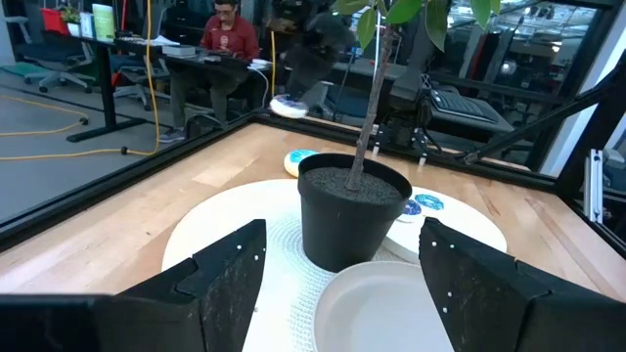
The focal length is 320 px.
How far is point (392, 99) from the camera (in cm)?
69.5
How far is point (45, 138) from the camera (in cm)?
233.5
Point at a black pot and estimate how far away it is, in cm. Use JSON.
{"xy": [352, 209], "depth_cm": 28.9}
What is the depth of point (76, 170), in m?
2.013
